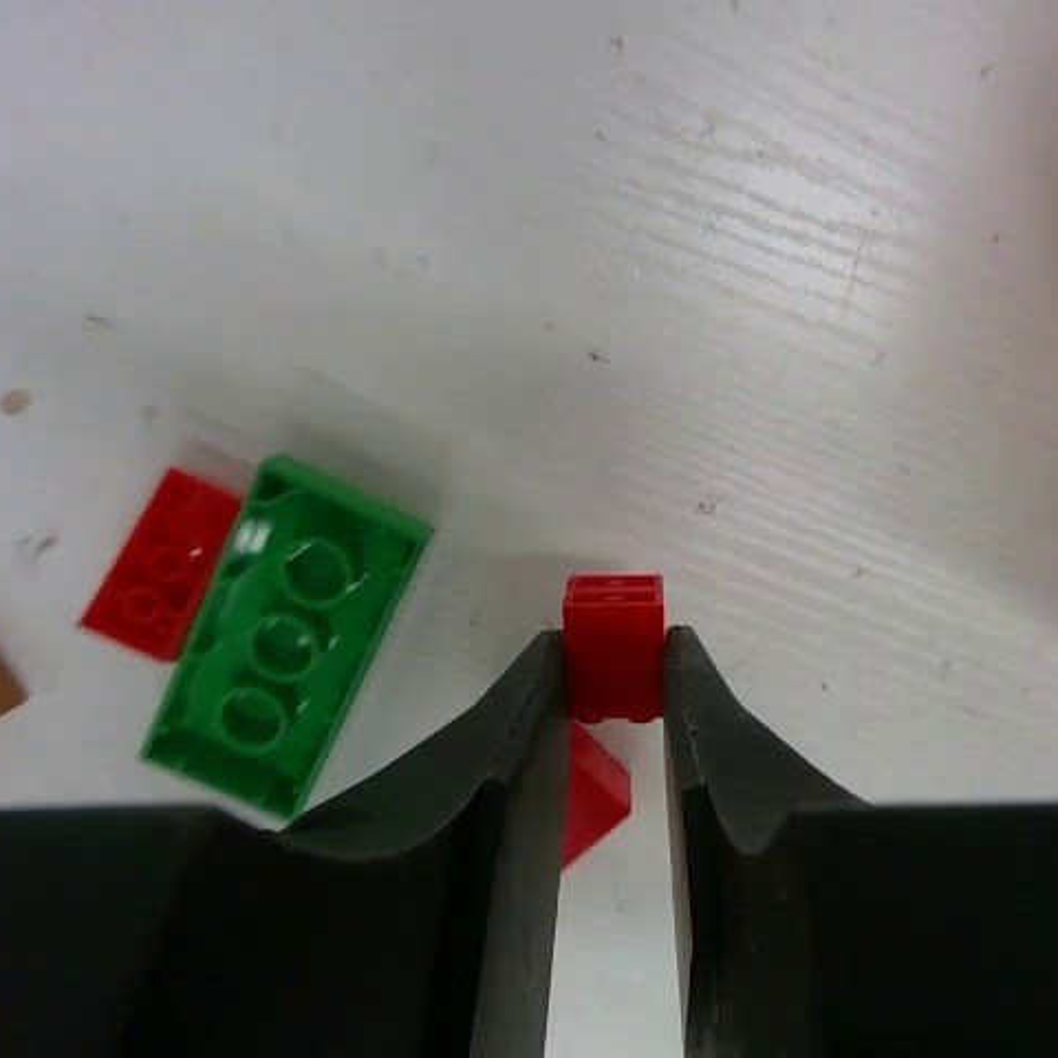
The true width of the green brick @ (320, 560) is 30 mm.
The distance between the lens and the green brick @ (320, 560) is 156 mm.
